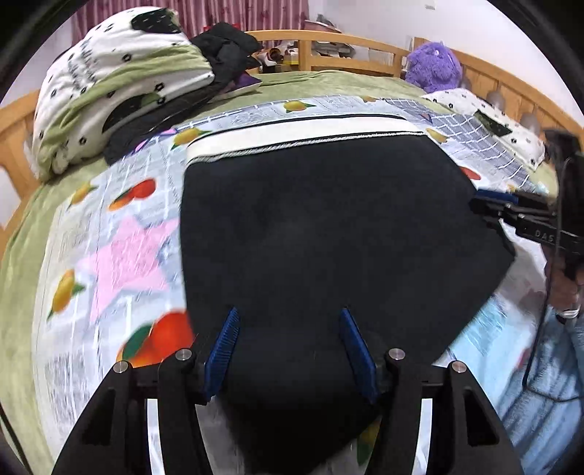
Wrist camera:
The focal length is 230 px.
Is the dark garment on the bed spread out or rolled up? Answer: Spread out
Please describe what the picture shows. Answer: A dark garment with a white band along its top edge lies on a bed with a colourful patterned sheet, with black gripper fingers in the foreground and other fabrics near the wooden frame.
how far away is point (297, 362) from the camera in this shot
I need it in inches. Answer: 4.5 inches.
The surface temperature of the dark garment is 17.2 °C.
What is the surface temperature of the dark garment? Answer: 17.2 °C
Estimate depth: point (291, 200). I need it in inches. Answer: 6.8 inches.
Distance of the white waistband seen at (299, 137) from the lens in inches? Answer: 8.3 inches.
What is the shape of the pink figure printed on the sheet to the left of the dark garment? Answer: A star
